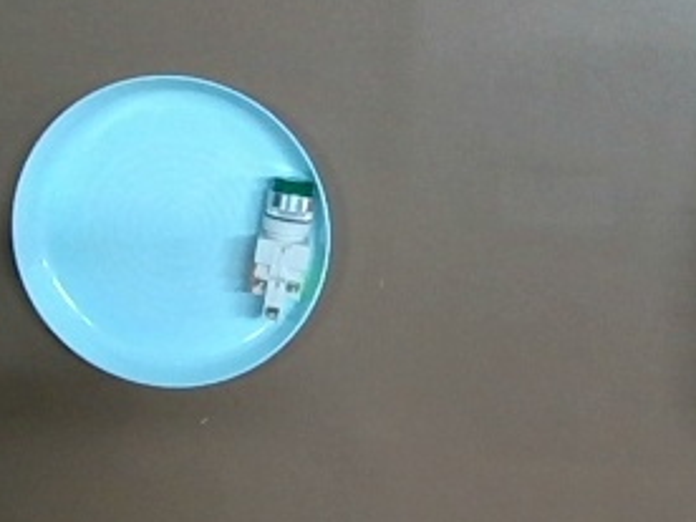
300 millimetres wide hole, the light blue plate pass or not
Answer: Yes.
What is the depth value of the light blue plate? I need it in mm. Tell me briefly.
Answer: The distance between the lens and the light blue plate is 579 millimetres.
